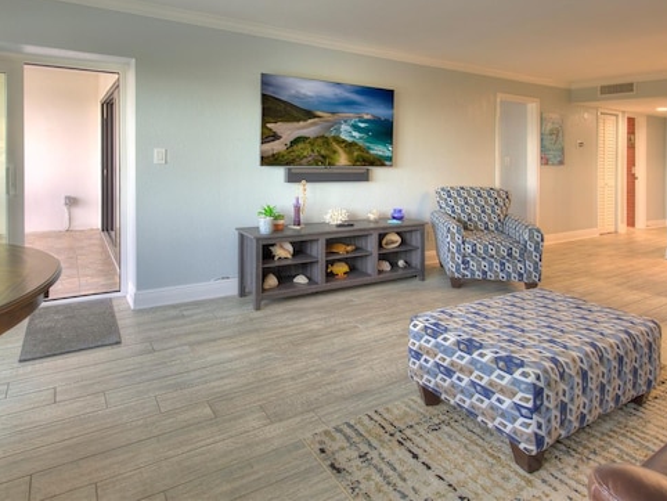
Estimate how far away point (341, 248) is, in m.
3.90
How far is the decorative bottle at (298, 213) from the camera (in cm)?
380.1
